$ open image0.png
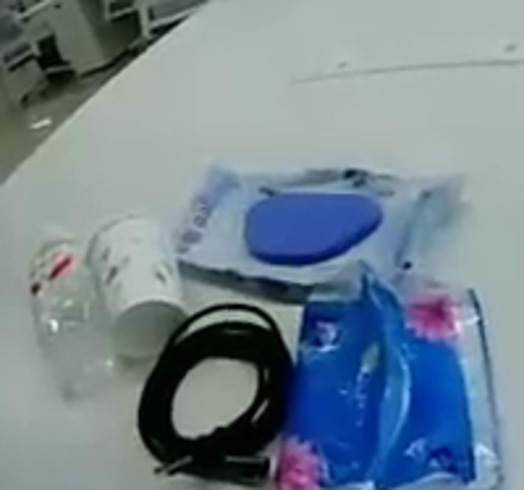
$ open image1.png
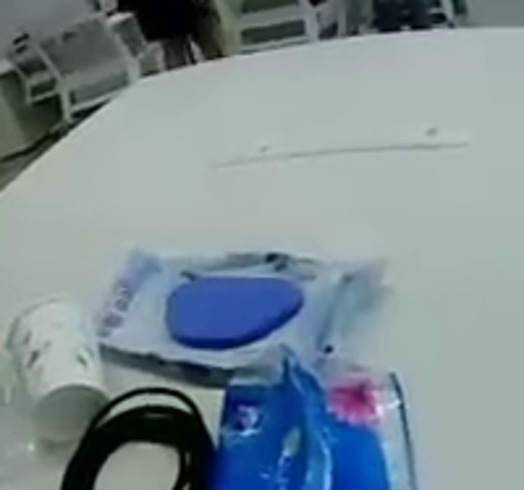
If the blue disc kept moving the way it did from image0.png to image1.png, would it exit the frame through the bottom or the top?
The bottom
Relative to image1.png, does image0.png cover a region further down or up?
Down
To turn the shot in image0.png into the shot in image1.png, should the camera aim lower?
No
